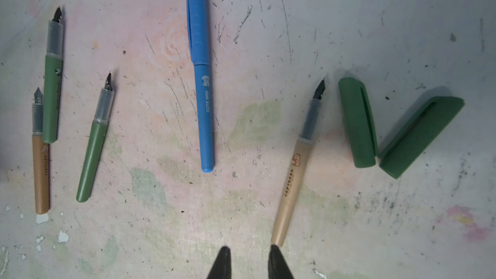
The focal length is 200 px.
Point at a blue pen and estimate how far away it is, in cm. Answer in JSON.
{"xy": [198, 31], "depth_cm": 15.6}
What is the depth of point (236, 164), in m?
0.17
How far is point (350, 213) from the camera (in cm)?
15.2
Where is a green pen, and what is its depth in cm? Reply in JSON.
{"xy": [99, 126], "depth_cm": 18.8}
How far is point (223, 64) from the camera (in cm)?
16.6
